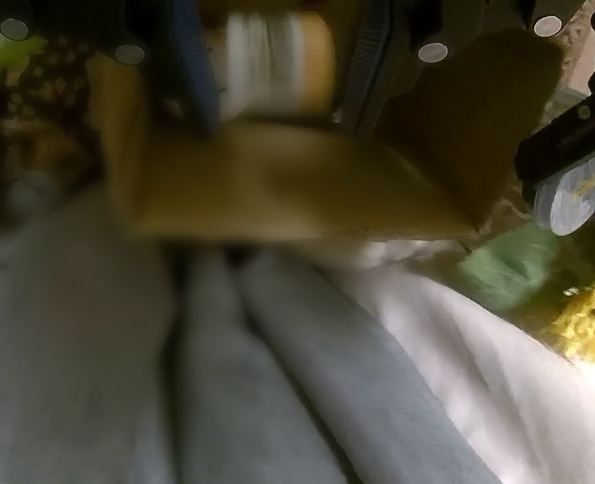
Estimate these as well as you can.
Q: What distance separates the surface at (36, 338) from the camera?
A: 15.1 cm
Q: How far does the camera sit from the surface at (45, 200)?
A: 28.7 cm
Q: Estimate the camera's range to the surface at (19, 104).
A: 25.6 cm
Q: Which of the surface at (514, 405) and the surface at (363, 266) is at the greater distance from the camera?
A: The surface at (363, 266)
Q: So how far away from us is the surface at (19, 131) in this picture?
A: 26.4 cm
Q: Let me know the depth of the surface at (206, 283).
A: 26.5 cm
